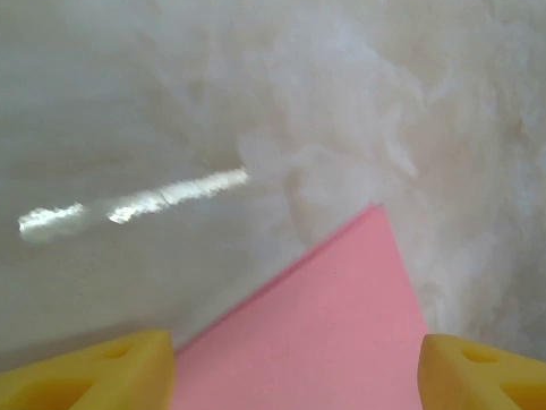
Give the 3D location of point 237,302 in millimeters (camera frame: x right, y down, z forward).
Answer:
(-9, 24, 110)

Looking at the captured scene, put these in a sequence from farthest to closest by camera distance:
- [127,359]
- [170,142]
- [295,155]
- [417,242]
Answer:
[417,242]
[295,155]
[170,142]
[127,359]

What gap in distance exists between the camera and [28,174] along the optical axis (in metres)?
0.083

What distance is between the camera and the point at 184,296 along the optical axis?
10.2 centimetres

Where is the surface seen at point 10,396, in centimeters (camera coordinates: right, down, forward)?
(-3.8, 2.8, 6.7)

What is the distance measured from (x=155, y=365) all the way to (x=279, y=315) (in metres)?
0.040

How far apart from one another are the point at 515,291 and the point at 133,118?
18.3 cm

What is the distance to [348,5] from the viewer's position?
13.0 centimetres

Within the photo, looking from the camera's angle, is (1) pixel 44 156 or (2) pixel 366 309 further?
(2) pixel 366 309

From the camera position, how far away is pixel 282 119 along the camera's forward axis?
117mm

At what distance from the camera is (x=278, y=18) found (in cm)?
11.5

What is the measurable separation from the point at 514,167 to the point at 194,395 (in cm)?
16.8

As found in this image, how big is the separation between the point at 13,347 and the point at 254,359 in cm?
5.4

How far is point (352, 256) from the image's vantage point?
13.4 centimetres

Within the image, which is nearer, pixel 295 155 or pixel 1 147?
pixel 1 147

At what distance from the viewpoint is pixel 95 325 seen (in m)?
0.091

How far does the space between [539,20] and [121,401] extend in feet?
0.791

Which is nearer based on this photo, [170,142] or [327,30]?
[170,142]

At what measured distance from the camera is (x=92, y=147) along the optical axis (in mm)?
89

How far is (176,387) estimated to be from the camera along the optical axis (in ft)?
0.332

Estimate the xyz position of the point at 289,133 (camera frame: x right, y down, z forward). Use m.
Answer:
(0.004, -0.019, 0.118)

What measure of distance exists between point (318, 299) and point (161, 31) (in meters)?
0.080

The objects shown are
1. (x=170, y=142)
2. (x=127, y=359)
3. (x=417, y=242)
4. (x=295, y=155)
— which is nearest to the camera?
(x=127, y=359)
